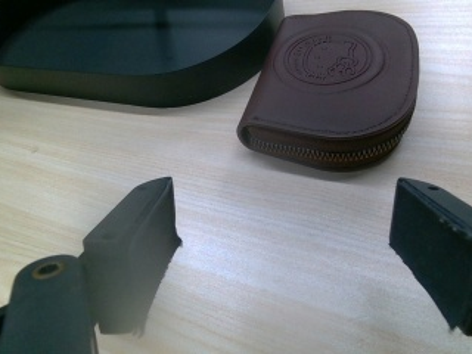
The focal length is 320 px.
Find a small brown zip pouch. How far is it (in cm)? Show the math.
Location: (329, 109)
Endpoints: (264, 67), (414, 107)
Size in pixels = √((414 − 264)² + (107 − 67)²) = 155 px
True size ≈ 8.3 cm
Depth = focal length × true size ÷ size in pixels = 320 × 8.3 ÷ 155 = 17.1 cm
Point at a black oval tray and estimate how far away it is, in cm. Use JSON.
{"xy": [152, 53], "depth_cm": 25.9}
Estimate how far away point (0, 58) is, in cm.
31.0
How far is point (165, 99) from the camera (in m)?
0.216
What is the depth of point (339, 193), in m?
0.162
